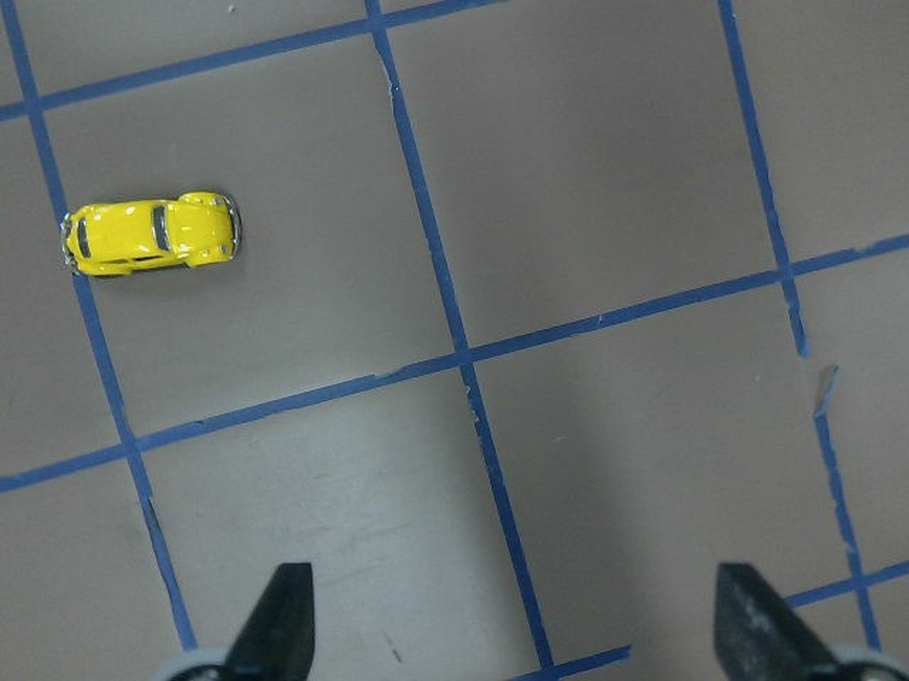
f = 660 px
1. What's the offset between my fingertips and the car @ column 108, row 240, per axis of my own frame in cm?
left by 23.9 / up by 9.5 / forward by 27.6
